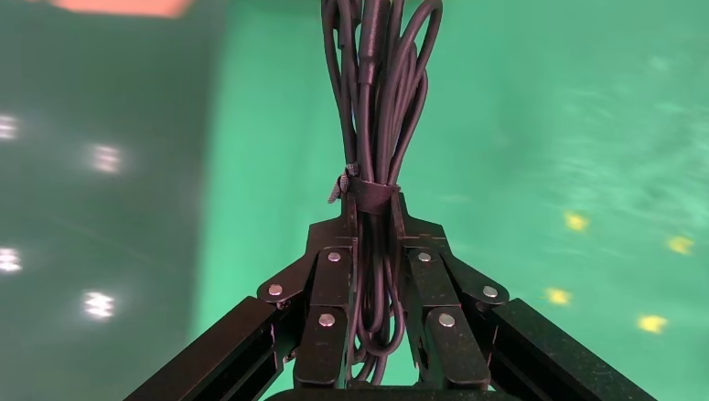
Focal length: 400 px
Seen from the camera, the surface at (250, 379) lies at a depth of 9.4 cm.
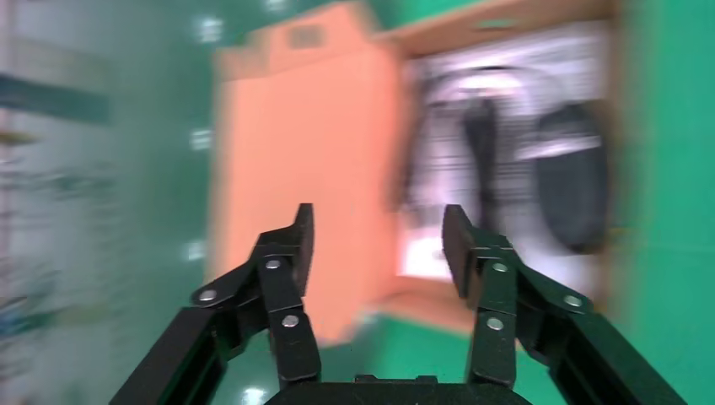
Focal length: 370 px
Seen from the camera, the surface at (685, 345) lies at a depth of 25.2 cm.
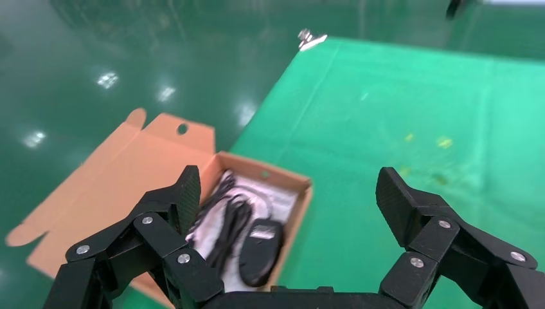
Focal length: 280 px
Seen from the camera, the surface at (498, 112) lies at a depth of 48.1 cm.
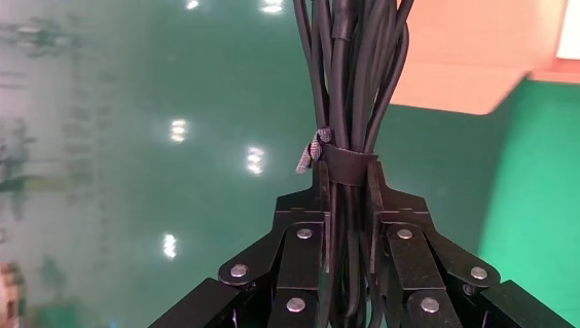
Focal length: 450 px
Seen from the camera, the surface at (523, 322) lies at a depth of 8.8 cm.
